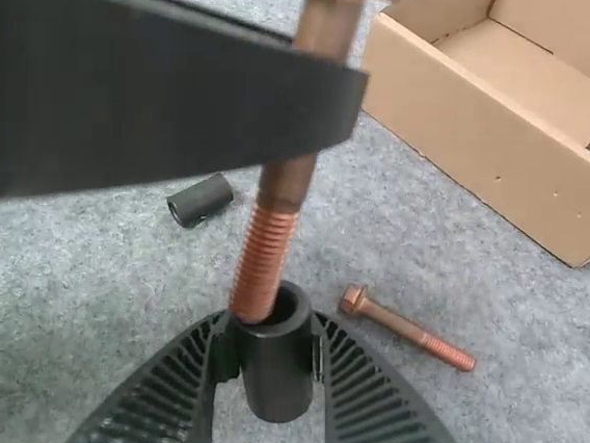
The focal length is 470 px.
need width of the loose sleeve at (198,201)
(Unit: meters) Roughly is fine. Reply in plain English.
Measured across, the loose sleeve at (198,201) comes to 0.02 m.
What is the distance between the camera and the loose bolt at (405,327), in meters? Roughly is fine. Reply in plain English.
The loose bolt at (405,327) appears at a camera distance of 0.24 m.
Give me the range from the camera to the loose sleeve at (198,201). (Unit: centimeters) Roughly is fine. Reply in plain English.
In camera coordinates, the loose sleeve at (198,201) has a depth of 26 cm.
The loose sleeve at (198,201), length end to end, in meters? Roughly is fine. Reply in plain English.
The estimate for the length of the loose sleeve at (198,201) is 0.04 m.
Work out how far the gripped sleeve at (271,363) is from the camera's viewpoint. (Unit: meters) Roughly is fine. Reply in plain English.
The gripped sleeve at (271,363) sits 0.12 m from the camera.
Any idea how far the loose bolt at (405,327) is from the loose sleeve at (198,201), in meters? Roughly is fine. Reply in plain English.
A string stretched from the loose bolt at (405,327) to the loose sleeve at (198,201) would measure 0.13 m.
